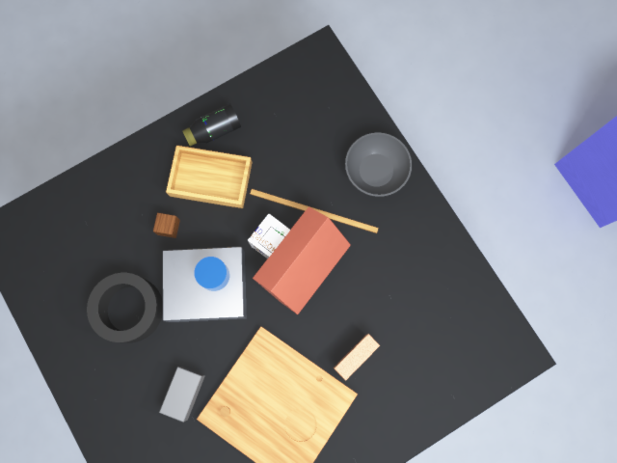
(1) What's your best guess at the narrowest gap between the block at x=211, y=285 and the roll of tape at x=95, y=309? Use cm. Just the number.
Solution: 1.1
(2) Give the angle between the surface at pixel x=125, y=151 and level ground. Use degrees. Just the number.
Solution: 0
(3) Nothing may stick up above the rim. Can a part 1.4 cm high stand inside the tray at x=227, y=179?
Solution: Yep
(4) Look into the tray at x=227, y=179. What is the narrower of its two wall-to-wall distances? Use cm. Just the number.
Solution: 7.3
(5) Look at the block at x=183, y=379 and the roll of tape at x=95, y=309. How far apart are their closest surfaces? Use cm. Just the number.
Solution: 7.5
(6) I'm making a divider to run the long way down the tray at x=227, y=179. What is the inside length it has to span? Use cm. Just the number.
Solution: 11.9
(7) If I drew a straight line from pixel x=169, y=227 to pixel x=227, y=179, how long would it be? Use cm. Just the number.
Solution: 13.1
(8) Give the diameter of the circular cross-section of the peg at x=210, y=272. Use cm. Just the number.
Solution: 5.1
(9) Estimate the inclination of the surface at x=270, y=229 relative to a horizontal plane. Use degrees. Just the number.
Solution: 0
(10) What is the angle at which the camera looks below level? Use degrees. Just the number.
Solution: 79
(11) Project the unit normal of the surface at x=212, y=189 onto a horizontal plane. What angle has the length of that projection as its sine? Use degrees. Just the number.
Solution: 0
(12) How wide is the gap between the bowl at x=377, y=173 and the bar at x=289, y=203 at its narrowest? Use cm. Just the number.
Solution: 5.1
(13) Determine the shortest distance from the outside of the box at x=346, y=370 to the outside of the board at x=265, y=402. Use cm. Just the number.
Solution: 0.7
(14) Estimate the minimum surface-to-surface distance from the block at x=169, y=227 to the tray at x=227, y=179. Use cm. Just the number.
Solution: 3.9
